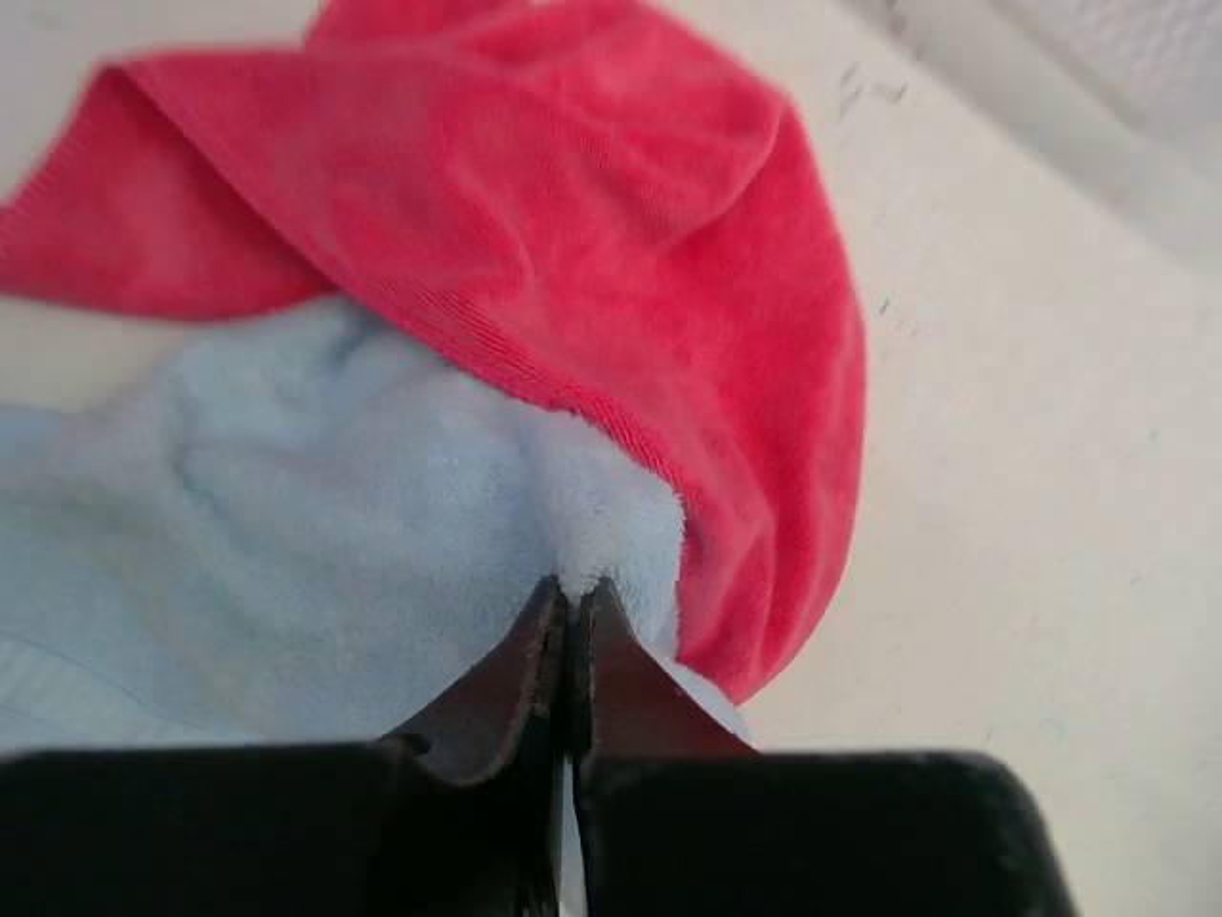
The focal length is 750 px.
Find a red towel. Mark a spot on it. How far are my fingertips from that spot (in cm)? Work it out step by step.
Where the fingertips would meet: at (582, 588), depth ≈ 14.8 cm
Red towel: at (558, 190), depth ≈ 22.3 cm
Ahead = object depth − fingertip depth = 22.3 − 14.8 = 7.5 cm
Right of the fingertips ≈ -1.1 cm
Down from the fingertips ≈ -10.7 cm
Distance = √(ahead² + right² + down²) = √(7.5² + (-1.1)² + (-10.7)²) = 13.1 cm
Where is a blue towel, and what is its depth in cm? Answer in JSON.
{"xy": [270, 549], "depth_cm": 20.4}
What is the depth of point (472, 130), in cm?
20.5
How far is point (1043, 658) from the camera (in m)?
0.344
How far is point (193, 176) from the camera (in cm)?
23.8
